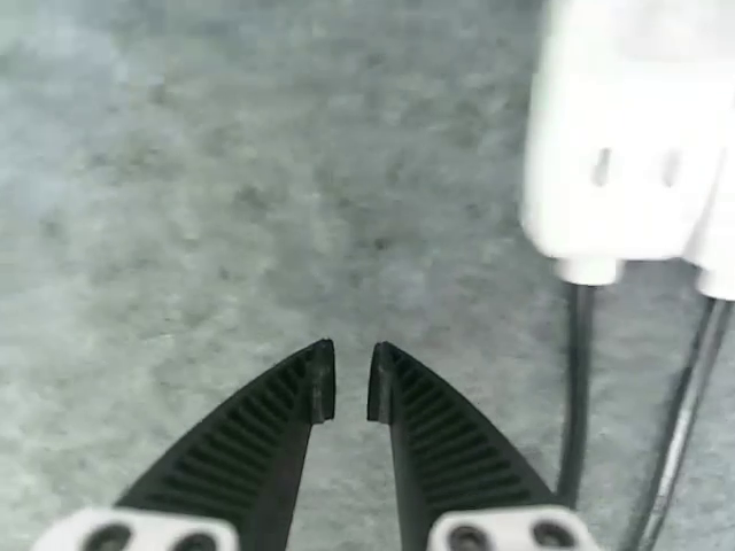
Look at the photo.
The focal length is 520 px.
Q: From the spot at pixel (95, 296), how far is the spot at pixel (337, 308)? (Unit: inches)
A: 2.3 inches
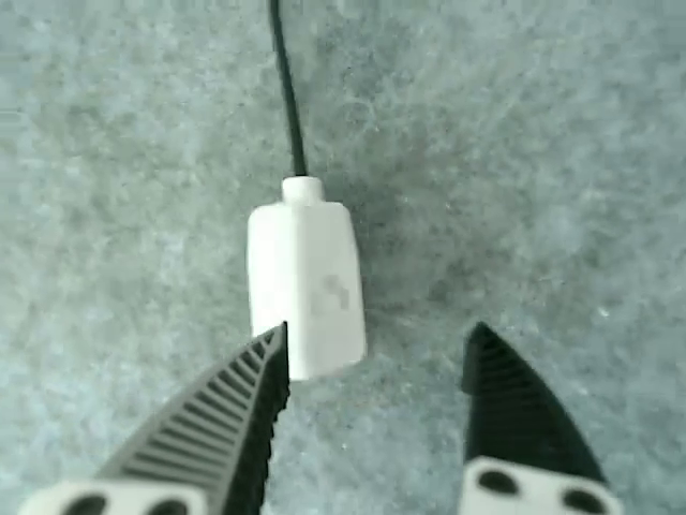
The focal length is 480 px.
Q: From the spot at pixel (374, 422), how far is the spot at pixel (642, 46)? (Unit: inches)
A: 5.4 inches
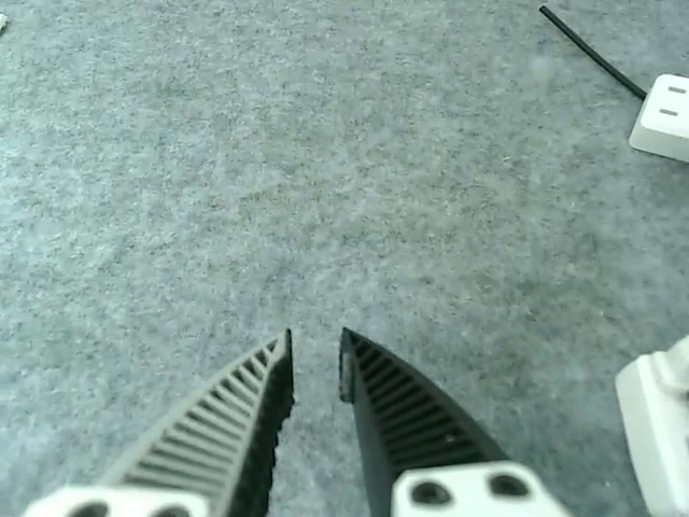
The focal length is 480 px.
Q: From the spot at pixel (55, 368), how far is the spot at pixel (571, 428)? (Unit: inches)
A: 7.5 inches
